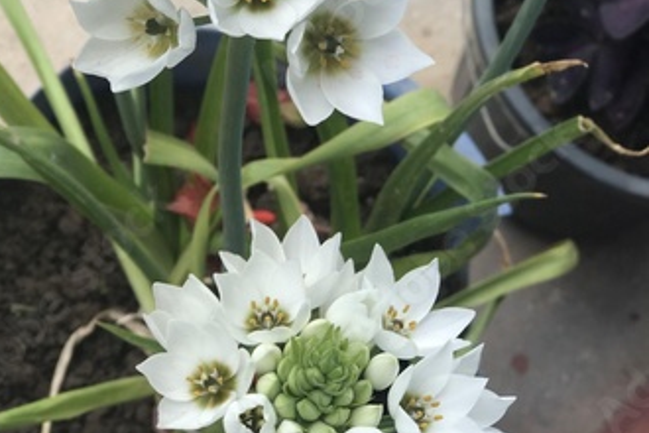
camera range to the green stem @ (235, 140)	518mm
